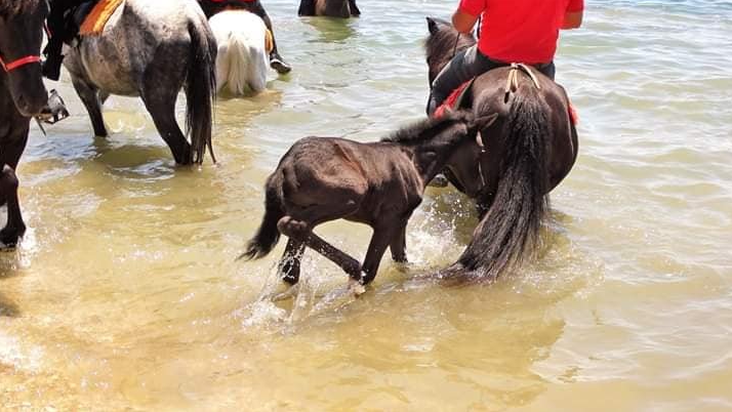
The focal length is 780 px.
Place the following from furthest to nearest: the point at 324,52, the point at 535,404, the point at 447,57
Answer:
the point at 324,52
the point at 447,57
the point at 535,404

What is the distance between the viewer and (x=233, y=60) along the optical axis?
28.9 ft

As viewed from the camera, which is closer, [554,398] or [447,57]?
[554,398]

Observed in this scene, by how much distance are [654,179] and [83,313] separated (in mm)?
4582

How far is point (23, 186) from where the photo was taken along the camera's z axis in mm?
5870

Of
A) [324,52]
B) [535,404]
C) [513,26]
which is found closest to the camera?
[535,404]

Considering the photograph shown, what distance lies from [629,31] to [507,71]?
9.03 meters

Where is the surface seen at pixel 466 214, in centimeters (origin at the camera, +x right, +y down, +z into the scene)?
(77, 7, 594)

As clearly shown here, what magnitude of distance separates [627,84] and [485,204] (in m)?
5.16

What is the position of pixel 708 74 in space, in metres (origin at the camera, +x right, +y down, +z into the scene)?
(4.26, -1.63, 9.70)

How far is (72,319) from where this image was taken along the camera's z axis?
12.8ft

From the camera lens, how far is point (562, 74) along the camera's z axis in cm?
1004

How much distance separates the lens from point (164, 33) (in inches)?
243

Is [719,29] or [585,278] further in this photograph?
[719,29]

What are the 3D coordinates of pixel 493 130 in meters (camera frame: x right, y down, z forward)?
(0.77, -0.45, 4.69)

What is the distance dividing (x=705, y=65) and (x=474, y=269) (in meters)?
7.30

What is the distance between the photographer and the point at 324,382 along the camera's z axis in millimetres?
3409

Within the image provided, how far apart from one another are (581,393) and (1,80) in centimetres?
364

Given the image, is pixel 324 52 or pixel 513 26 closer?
pixel 513 26

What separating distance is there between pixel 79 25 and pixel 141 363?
386 centimetres

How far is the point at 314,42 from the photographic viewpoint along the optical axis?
12.6m

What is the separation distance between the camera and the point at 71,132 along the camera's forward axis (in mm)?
7503

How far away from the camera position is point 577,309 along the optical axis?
13.9ft
